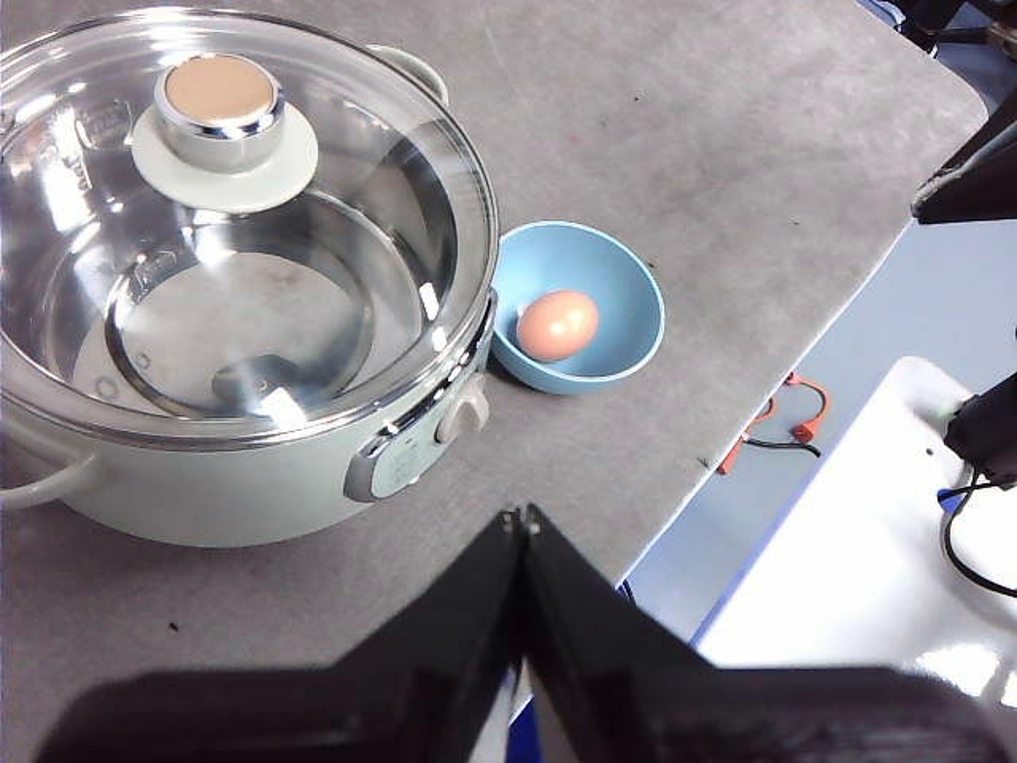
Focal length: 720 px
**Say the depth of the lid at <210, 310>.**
39.8 cm.

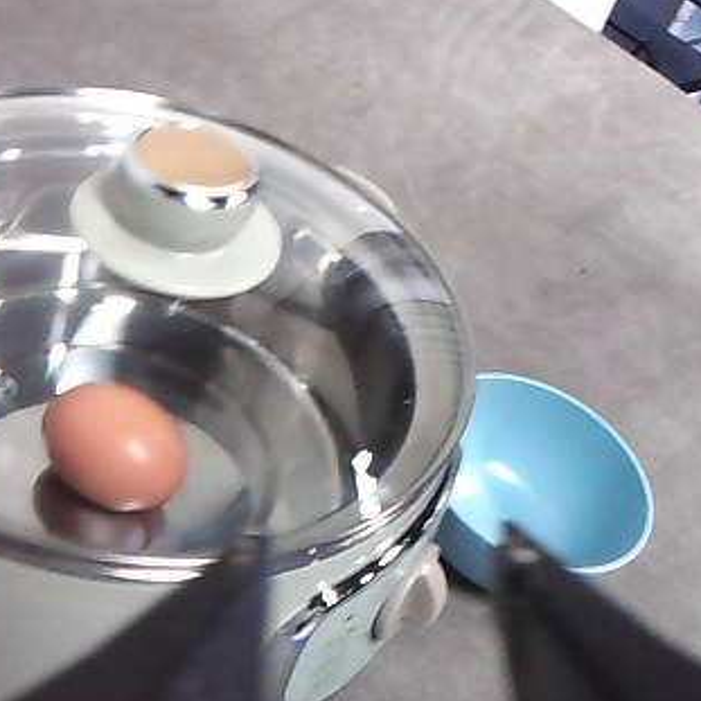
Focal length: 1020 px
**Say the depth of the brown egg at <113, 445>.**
37.3 cm.

